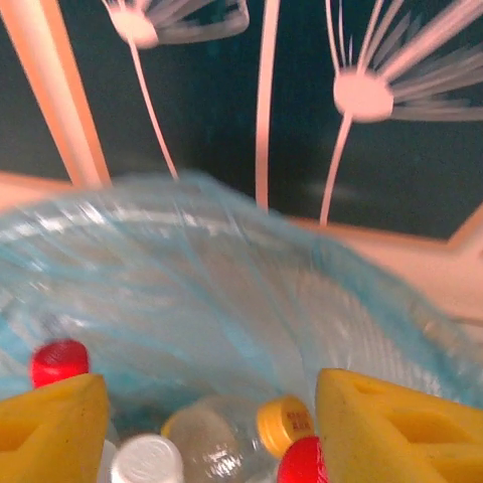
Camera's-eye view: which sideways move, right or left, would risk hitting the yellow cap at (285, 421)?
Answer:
right
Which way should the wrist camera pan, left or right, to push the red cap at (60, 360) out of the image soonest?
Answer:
right
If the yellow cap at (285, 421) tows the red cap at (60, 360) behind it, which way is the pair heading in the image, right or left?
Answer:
right
